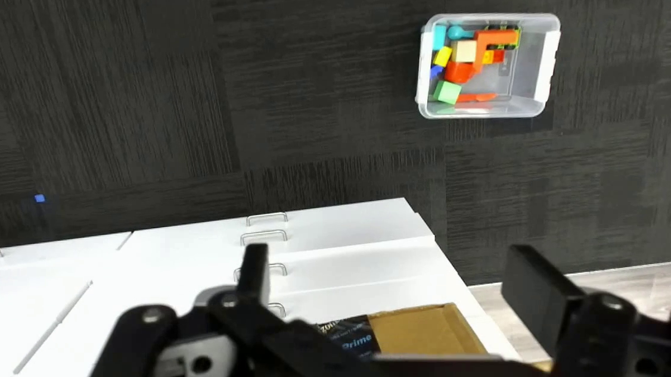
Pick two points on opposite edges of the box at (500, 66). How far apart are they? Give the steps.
Physical size: about 34.1 cm
Edges: (419, 66), (553, 66)
Size in pixels = 553 - 419 = 134 px
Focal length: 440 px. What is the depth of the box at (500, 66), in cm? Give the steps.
Depth = focal length * physical size / size in pixels = 440 * 34.1 / 134 = 112.0 cm
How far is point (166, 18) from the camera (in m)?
1.151
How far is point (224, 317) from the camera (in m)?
0.109
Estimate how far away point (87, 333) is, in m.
0.796
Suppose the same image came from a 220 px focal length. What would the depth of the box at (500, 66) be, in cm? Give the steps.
Depth = focal length * physical size / size in pixels = 220 * 34.1 / 134 = 56.0 cm
